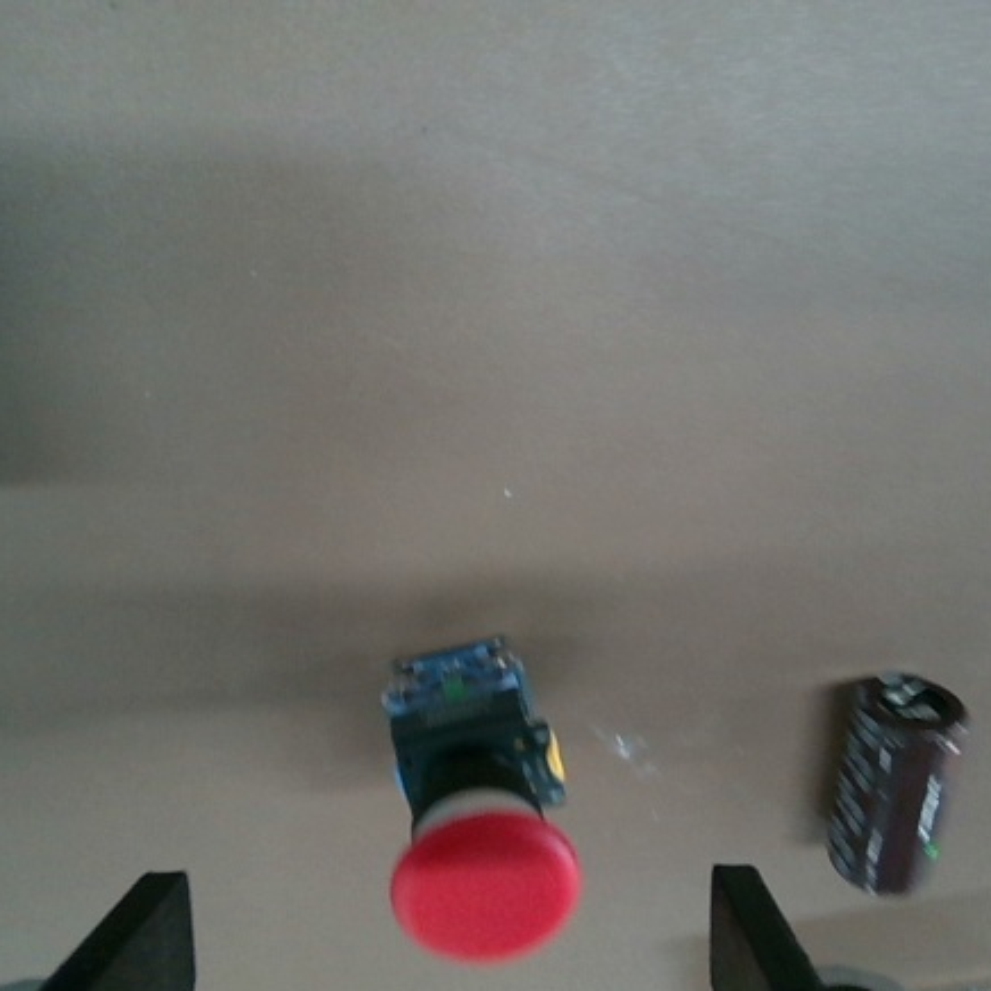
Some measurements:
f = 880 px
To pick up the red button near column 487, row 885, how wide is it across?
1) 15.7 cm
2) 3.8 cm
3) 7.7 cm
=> 2
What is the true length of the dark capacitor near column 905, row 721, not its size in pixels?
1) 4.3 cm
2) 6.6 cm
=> 2
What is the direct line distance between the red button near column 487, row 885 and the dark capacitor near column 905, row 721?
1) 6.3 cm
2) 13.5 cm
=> 2
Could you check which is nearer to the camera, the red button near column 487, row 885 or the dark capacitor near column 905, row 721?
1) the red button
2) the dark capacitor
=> 1
